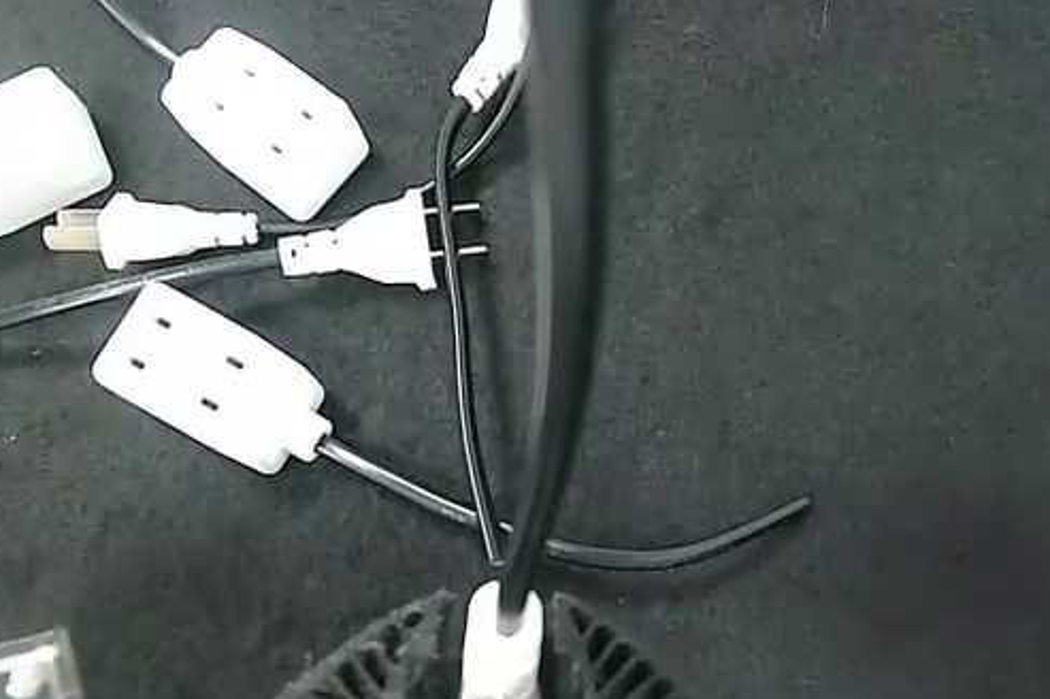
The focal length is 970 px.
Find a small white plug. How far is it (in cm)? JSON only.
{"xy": [130, 233], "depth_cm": 26.1}
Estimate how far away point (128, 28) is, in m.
0.281
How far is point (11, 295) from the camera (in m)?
0.272
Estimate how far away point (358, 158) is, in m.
0.264
